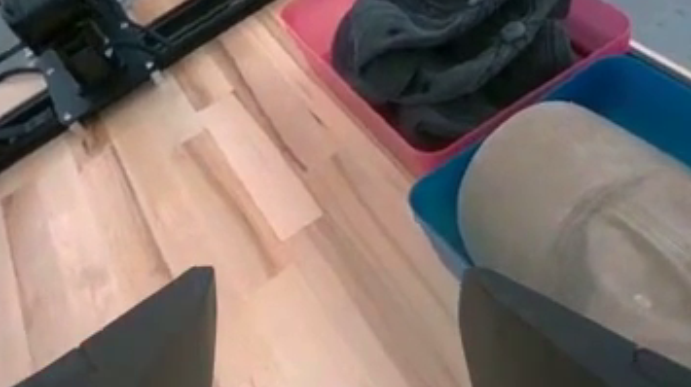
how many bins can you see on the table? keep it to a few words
two bins
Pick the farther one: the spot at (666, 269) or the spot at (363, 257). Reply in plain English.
Looks like the spot at (363, 257).
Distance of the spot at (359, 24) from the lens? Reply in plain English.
About 47.6 cm.
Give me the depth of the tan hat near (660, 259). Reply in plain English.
Maybe 33.7 cm.
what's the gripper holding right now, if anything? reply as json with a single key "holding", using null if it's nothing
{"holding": null}
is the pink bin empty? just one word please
no
